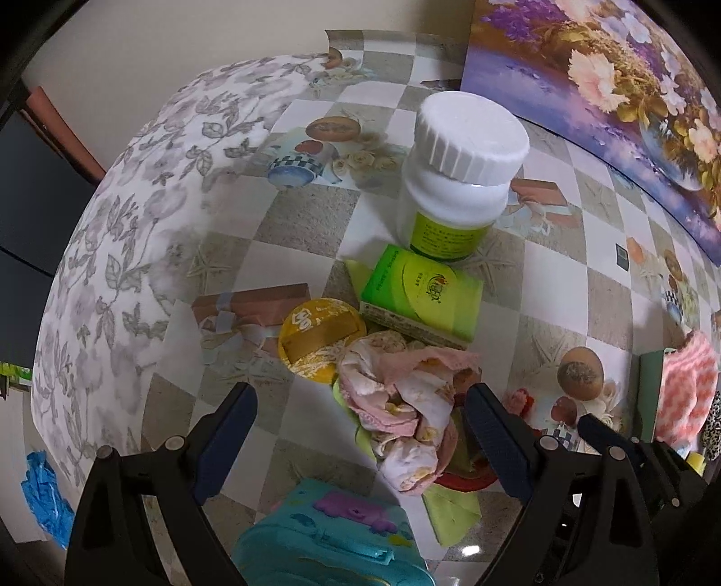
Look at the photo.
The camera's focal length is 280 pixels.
Question: Tell me the distance from the viewpoint to pixel (561,294).
Answer: 16.8 cm

Question: Tell me the distance from the viewpoint to pixel (408,366).
Answer: 12.0 cm

Question: Tell me the distance from the viewpoint to pixel (320,496).
Answer: 11.9 cm

Question: Tell me the distance from the viewpoint to pixel (529,194).
Answer: 19.1 cm

